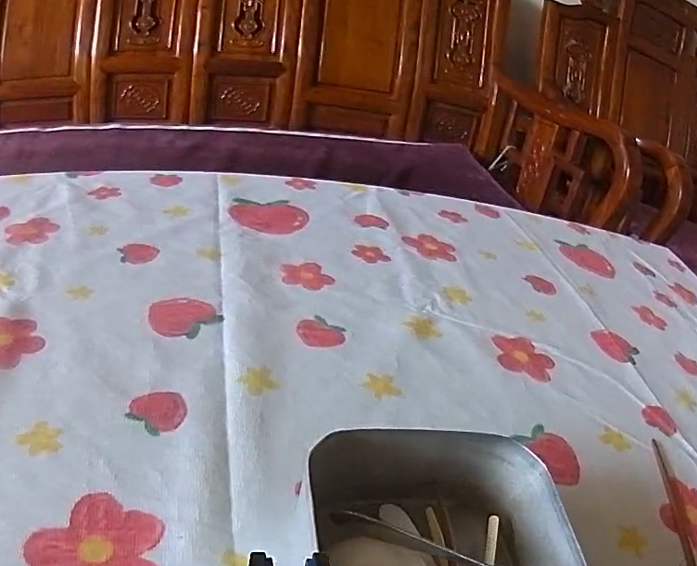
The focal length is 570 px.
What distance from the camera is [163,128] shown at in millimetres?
1126

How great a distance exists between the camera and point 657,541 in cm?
30.1

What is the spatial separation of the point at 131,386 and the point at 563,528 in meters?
0.26

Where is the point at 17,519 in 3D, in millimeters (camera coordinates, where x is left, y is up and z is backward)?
(164, -109, -229)

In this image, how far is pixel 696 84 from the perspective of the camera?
4.587ft

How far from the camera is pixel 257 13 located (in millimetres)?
1162

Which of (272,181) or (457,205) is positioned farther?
(457,205)

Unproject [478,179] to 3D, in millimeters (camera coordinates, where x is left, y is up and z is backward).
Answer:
(-269, 224, -1159)

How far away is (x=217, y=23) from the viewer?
1150mm

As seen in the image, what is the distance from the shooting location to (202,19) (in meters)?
1.14

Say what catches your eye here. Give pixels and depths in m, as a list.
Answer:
- tray (421, 439): 0.266 m

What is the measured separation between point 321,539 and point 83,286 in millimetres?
279

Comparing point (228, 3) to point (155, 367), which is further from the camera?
point (228, 3)

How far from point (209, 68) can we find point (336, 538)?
44.97 inches

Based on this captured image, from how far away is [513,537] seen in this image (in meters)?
0.27

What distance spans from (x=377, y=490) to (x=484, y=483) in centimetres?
5.8

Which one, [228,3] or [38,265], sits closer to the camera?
[38,265]

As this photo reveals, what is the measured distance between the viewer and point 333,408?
344 millimetres
